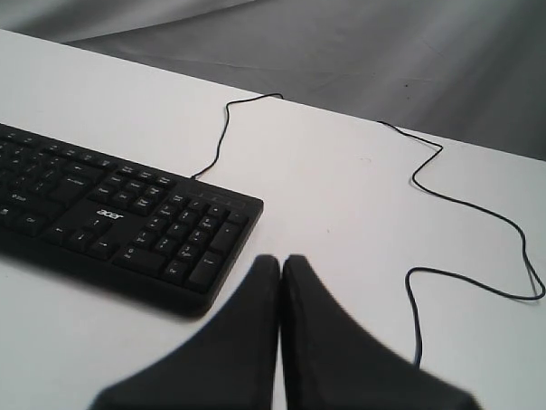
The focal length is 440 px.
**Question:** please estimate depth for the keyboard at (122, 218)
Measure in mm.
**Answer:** ~375 mm

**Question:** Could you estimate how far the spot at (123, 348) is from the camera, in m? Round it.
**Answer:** ~0.30 m

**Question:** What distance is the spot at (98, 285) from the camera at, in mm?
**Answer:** ~336 mm

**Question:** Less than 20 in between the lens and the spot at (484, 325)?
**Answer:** yes

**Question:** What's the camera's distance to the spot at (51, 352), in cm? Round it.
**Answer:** ~29 cm

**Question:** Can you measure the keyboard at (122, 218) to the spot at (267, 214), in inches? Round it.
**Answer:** ~5 in

